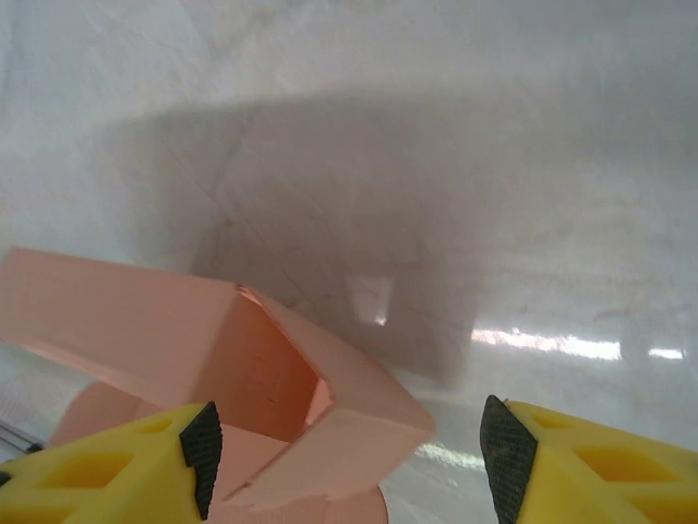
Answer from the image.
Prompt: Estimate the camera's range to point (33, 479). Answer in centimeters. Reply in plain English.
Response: Point (33, 479) has a depth from the camera of 6.1 centimeters.

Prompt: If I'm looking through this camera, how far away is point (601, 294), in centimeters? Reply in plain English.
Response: The distance between the camera and point (601, 294) comes out to 14.5 centimeters.

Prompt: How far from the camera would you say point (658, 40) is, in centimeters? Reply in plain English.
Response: Looking through the camera, point (658, 40) is about 11.5 centimeters away.

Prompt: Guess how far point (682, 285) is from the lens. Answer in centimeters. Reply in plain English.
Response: The z-distance from the camera to point (682, 285) is 13.2 centimeters.

